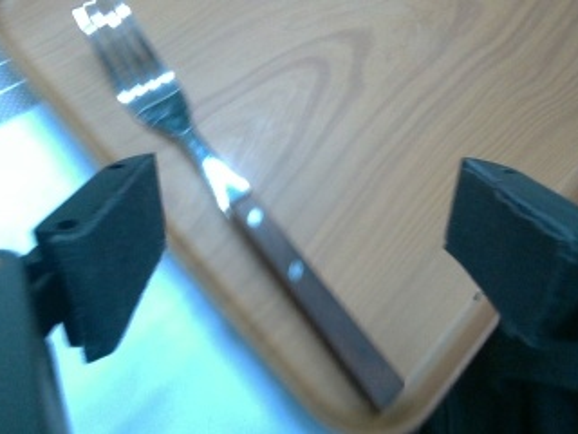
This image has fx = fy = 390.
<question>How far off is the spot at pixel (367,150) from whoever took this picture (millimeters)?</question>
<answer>About 191 mm.</answer>
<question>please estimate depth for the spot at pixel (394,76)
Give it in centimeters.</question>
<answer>About 20.9 cm.</answer>
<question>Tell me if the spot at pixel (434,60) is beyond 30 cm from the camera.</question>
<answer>No</answer>
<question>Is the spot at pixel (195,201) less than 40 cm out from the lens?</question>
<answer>Yes</answer>
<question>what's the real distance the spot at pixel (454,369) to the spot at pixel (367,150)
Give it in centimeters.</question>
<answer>About 10.3 cm, straight-line.</answer>
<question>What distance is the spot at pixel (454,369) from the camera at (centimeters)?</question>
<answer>Close to 15.9 cm.</answer>
